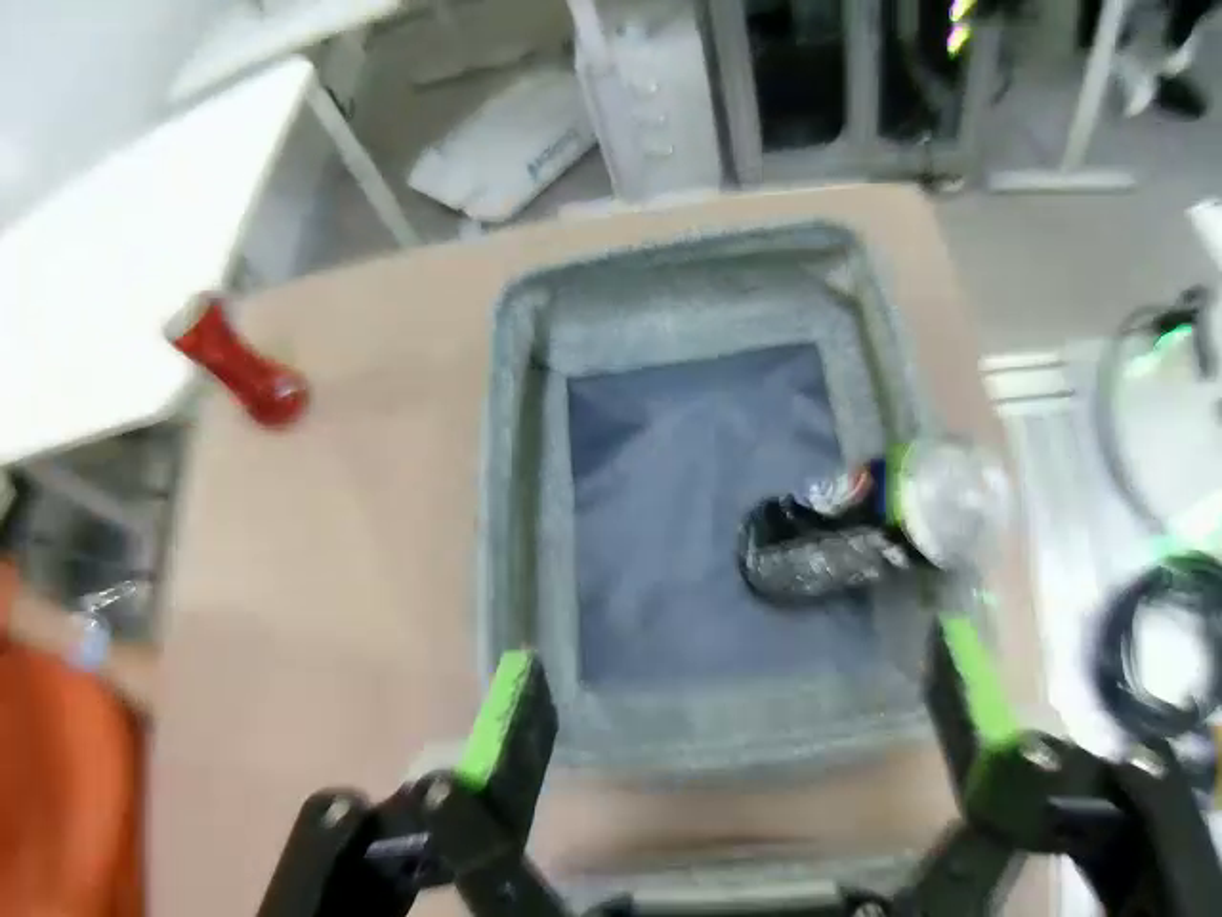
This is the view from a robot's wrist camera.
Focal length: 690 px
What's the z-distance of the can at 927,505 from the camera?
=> About 0.249m.
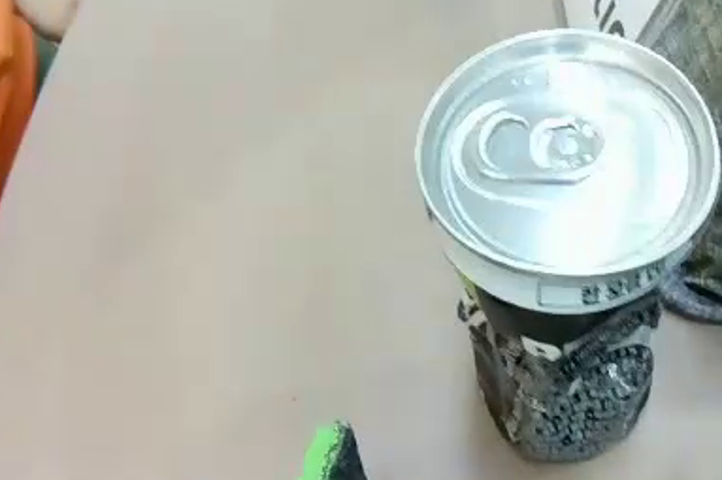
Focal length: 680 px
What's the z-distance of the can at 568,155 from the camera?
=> About 0.116m.
